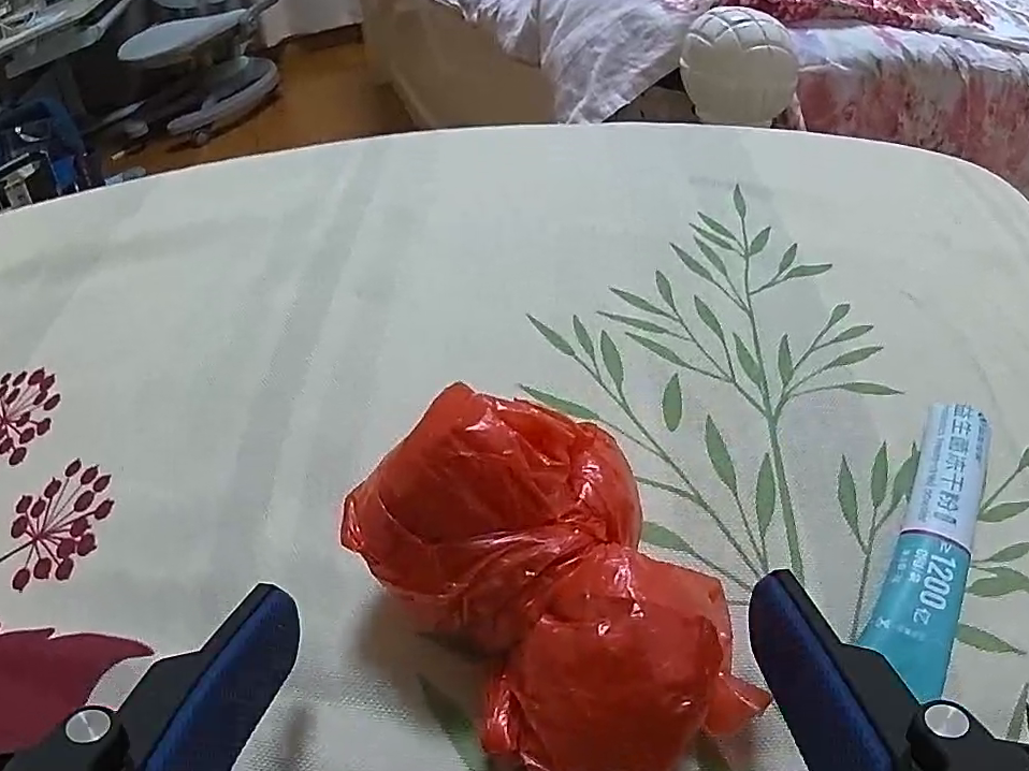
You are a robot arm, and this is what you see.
- gripper aperture needed for the red plastic bag at (491, 494)? Use meters.
- 0.045 m
- Between the white ball at (736, 57) and the red plastic bag at (491, 494), which is further from where the shot was taken?
- the white ball
- What's the distance to the teal-and-white tube at (915, 620) from the camera position? Use meters.
- 0.116 m
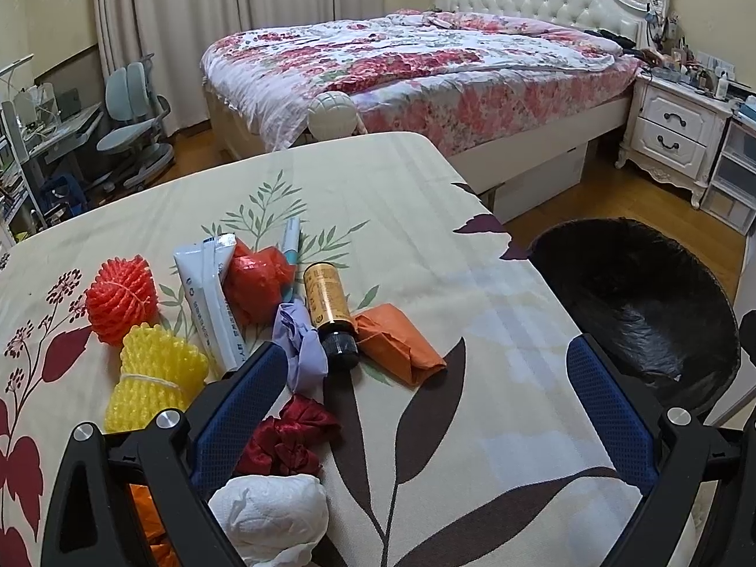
- gripper aperture needed for the orange wrapper at (390, 340)? Use meters.
- 0.029 m
- What's the distance to the orange wrapper at (390, 340) from the camera position? Use meters.
- 0.181 m
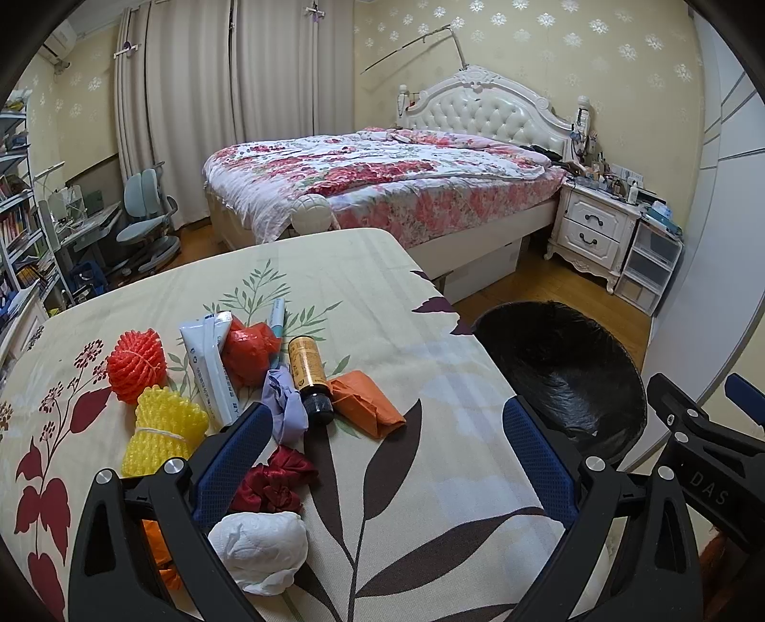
- gripper aperture needed for the orange paper wad at (359, 400)? Use meters.
- 0.029 m
- What's the distance to the dark red cloth at (264, 489) from the camera position? Use meters.
- 0.130 m
